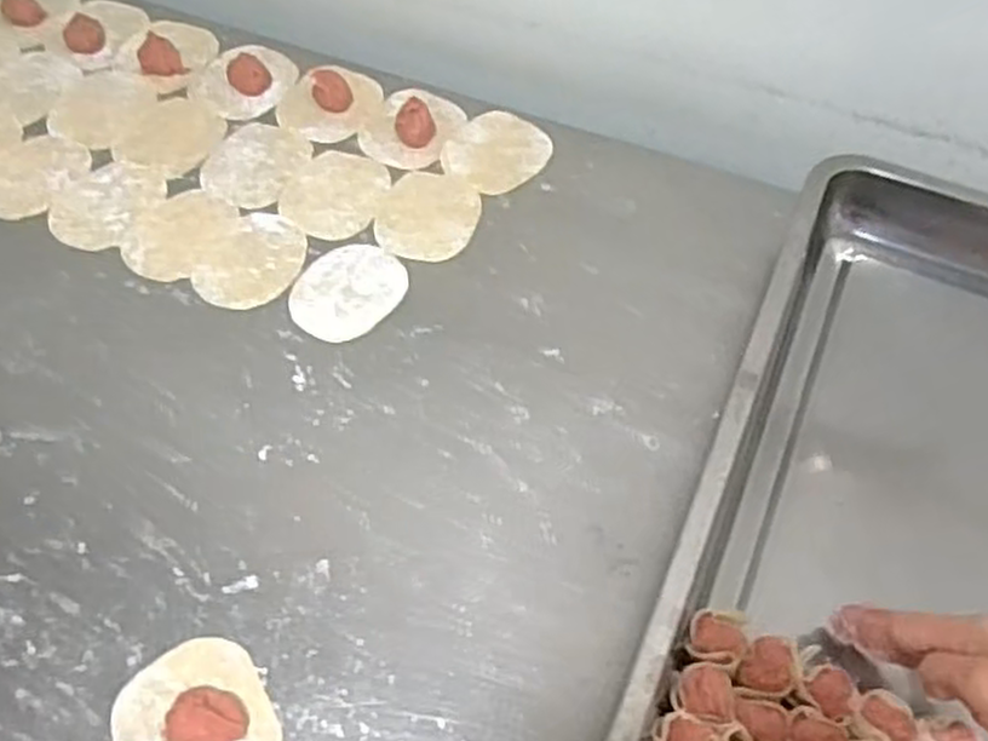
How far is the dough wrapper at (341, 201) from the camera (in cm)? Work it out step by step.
Edges: (356, 154), (312, 237)
Actual size ≈ 7.2 cm
Size in the image = √((356 − 312)² + (237 − 154)²) = 94 px
Focal length ≈ 920 px
Distance from the camera = focal length × actual size ÷ size in the image = 920 × 7.2 ÷ 94 = 70.5 cm
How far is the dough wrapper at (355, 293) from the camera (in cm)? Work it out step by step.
Edges: (289, 293), (406, 293)
Actual size ≈ 8.4 cm
Size in the image = 406 − 289 = 117 px
Distance from the camera = focal length × actual size ÷ size in the image = 920 × 8.4 ÷ 117 = 66.1 cm
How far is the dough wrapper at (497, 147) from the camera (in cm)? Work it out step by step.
Edges: (459, 130), (535, 175)
Actual size ≈ 7.2 cm
Size in the image = √((535 − 459)² + (175 − 130)²) = 88 px
Distance from the camera = focal length × actual size ÷ size in the image = 920 × 7.2 ÷ 88 = 75.3 cm
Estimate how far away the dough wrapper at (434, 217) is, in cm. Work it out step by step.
Edges: (374, 216), (481, 216)
Actual size ≈ 8.1 cm
Size in the image = 481 − 374 = 107 px
Distance from the camera = focal length × actual size ÷ size in the image = 920 × 8.1 ÷ 107 = 69.6 cm
